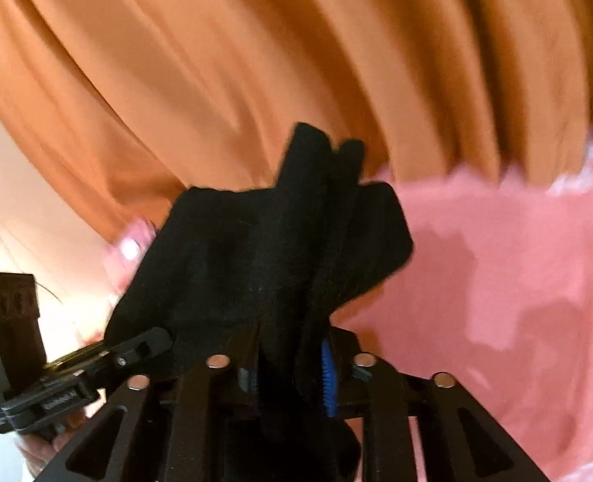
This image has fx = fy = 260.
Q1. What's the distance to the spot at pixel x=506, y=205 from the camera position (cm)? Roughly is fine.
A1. 25

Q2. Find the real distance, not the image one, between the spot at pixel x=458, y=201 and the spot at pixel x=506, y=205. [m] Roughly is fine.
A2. 0.07

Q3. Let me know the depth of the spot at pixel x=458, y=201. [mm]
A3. 288

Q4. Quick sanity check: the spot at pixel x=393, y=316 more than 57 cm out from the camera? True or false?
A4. False.

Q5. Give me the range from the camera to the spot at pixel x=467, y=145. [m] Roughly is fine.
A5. 0.27

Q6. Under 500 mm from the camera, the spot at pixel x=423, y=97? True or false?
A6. True.

